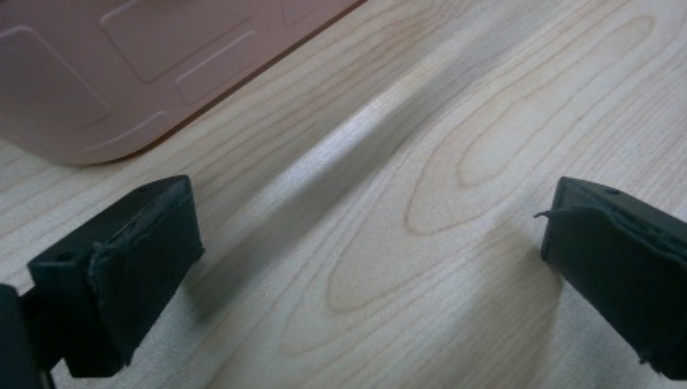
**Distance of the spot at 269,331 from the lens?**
About 3.5in from the camera.

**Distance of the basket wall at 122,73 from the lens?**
About 3.2in from the camera.

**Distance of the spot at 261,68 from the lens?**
About 4.7in from the camera.

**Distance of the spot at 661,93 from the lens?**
About 4.6in from the camera.

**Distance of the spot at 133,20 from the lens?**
About 2.9in from the camera.

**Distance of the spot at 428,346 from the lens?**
About 3.4in from the camera.

